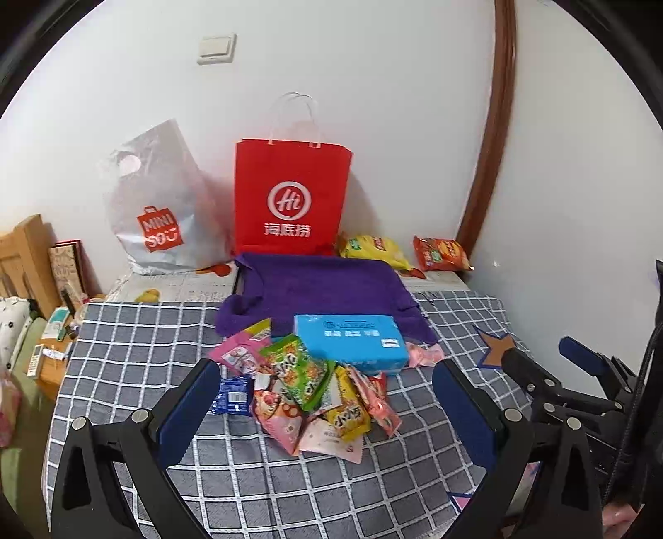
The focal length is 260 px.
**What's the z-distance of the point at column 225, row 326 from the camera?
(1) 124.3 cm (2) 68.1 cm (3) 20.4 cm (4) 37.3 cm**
(4) 37.3 cm

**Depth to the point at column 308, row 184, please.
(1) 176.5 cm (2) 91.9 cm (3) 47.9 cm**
(3) 47.9 cm

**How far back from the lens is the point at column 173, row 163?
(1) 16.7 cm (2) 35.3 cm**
(2) 35.3 cm

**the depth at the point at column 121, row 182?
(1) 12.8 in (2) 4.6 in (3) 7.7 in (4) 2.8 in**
(1) 12.8 in

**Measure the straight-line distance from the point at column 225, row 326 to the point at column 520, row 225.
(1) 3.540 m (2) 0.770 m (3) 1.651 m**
(2) 0.770 m

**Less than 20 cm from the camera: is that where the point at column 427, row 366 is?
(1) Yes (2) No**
(2) No

